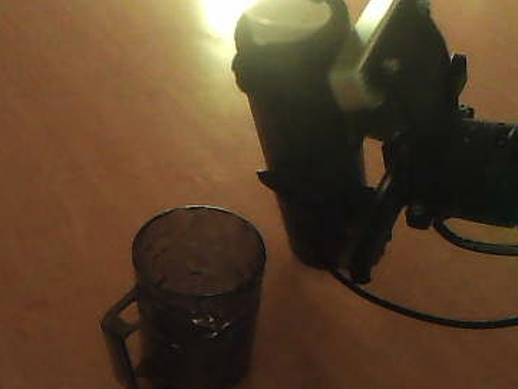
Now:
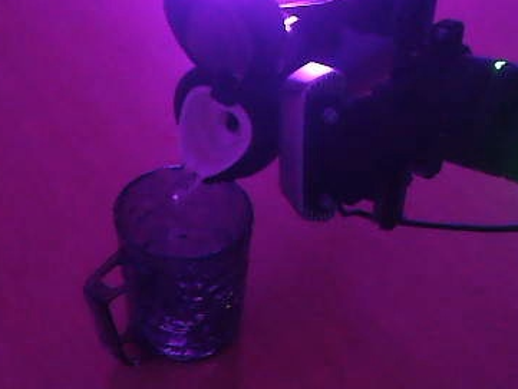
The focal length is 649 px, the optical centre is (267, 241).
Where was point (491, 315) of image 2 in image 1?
[498, 355]
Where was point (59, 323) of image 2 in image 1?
[75, 356]
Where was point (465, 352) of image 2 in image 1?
out of view
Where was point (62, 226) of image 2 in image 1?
[79, 260]
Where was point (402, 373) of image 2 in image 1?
out of view
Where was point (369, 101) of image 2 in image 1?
moved
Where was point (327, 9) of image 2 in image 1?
moved
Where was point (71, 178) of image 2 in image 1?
[89, 214]
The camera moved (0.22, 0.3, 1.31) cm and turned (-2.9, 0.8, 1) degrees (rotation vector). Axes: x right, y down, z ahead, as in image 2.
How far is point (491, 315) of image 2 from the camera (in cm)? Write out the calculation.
Same point in image 1: (498, 355)
Lens distortion: small
With the camera's turn undone = (498, 355) rotated by (2.9, -0.8, -1) degrees = (488, 317)
Parallax in x = 488 - 491 = -3 px, too small to triangulate
Depth by eye: about 45.7 cm
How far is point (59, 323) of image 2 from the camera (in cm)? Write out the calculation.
Same point in image 1: (75, 356)
Lens distortion: small
With the camera's turn undone = (75, 356) rotated by (2.9, -0.8, -1) degrees = (68, 326)
Parallax in x = 68 - 59 = 9 px, too small to triangulate
Depth by eye: about 42.7 cm
